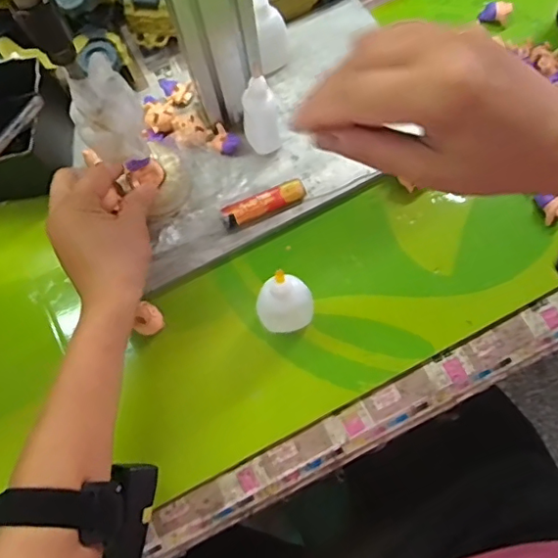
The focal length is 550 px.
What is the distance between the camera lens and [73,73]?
0.34 meters

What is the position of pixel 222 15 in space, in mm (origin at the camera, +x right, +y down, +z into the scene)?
(-44, -205, 428)

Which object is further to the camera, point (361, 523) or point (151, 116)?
point (361, 523)

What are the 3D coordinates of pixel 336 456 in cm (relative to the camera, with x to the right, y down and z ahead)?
(4.6, 14.3, 44.5)

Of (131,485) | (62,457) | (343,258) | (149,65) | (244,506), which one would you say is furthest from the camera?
(149,65)

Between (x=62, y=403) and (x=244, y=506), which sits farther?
(x=244, y=506)

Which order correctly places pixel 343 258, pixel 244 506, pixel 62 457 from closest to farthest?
pixel 62 457 < pixel 244 506 < pixel 343 258

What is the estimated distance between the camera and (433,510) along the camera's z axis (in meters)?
0.57

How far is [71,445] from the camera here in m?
0.34

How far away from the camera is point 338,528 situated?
62.4cm

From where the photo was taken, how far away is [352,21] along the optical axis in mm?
580

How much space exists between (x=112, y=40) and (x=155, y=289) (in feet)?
0.82

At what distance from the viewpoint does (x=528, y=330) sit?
0.46 meters

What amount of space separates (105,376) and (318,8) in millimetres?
444

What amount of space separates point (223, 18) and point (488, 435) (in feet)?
1.51

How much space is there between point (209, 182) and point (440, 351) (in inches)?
9.87

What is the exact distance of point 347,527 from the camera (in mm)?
618

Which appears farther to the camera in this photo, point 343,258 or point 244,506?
point 343,258

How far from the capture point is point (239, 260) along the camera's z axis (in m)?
0.50

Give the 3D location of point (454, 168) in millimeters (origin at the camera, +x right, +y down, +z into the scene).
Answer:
(81, -51, 256)

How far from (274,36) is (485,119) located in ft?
1.15

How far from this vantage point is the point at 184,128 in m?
0.52

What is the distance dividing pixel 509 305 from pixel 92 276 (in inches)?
13.24
